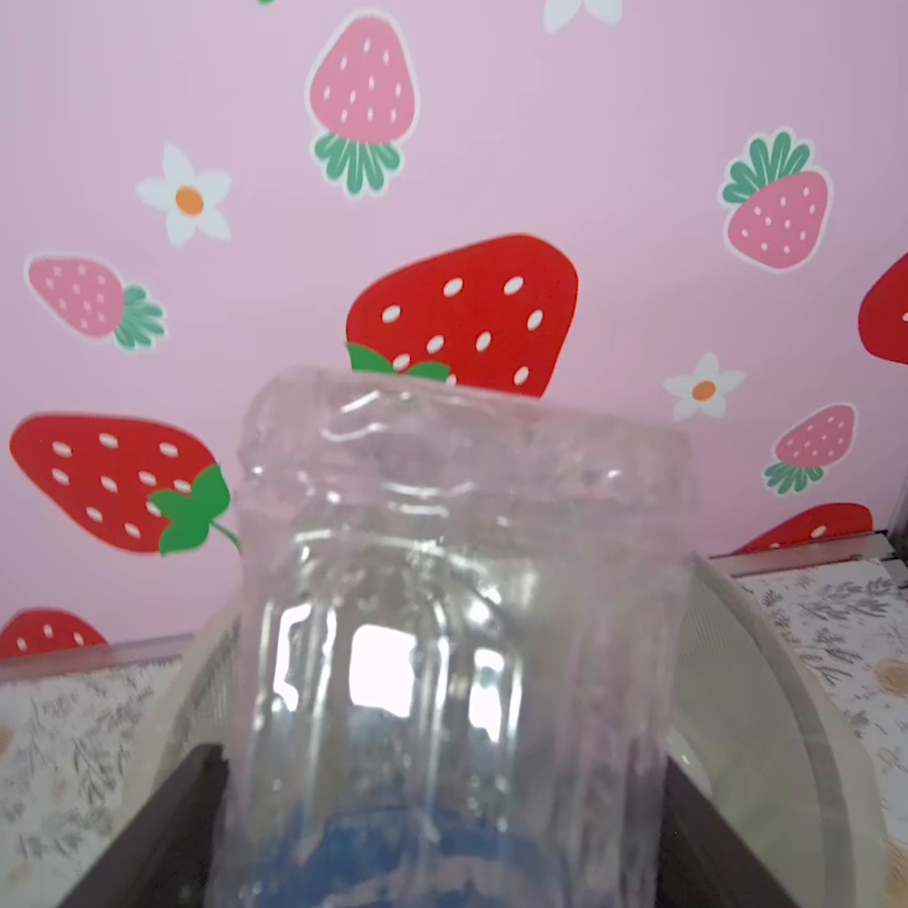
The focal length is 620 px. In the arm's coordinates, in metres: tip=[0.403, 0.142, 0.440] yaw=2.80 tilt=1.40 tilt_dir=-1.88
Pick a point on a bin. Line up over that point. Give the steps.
Bin: at (787, 701)
Where the gripper would land: below the picture
Offset right in the picture ≈ 0.109 m
Offset up in the picture ≈ 0.082 m
Picture right, in the arm's axes = (cos(yaw), sin(yaw)) = (cos(2.80), sin(2.80)) = (-0.942, 0.335)
Picture up, in the arm's axes = (-sin(yaw), cos(yaw)) = (-0.335, -0.942)
Move = offset right × picture right + offset up × picture up = 0.109 × (-0.942, 0.335) + 0.082 × (-0.335, -0.942) = (-0.130, -0.041) m
New position = tip + move = (0.403, 0.142) + (-0.130, -0.041) = (0.273, 0.101) m
Length of the move = √((-0.130)² + (-0.041)²) = 0.136 m
Lined up before moving (within 0.02 m)? 0.136 ≥ 0.02, so no
